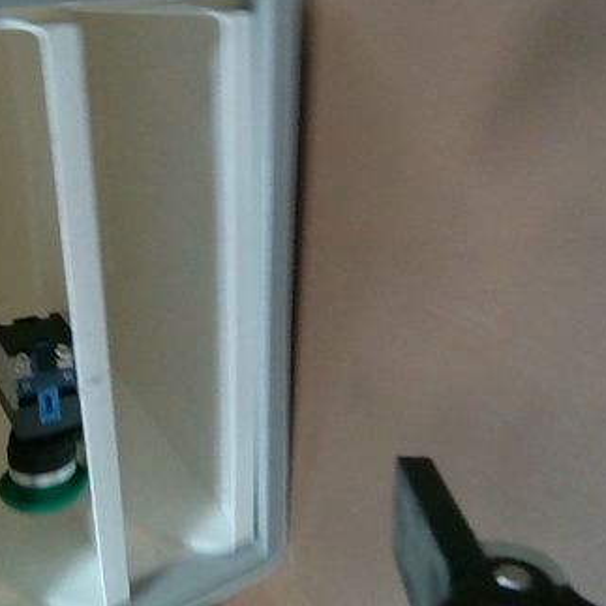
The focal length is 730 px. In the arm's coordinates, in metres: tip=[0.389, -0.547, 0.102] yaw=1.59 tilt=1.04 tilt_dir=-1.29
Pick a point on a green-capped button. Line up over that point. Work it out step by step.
Green-capped button: at (42, 423)
Going straight down, the gripper lands at: (502, 369)
Error right in the image: about -0.140 m
Error up in the image: about -0.058 m
Image right, in the arm's axes = (cos(yaw), sin(yaw)) = (cos(1.59), sin(1.59)) = (-0.019, 1.000)
Image up, in the arm's axes = (-sin(yaw), cos(yaw)) = (-1.000, -0.019)
Move = error right * image right + error up * image up = -0.140 * (-0.019, 1.000) + (-0.058) * (-1.000, -0.019) = (0.061, -0.139) m
New position = tip + move = (0.389, -0.547) + (0.061, -0.139) = (0.450, -0.686) m
Distance to move = sqrt(0.061^2 + (-0.139)^2) = 0.152 m
Lined up to begin with (within 0.02 m)? 0.152 >= 0.02, so no
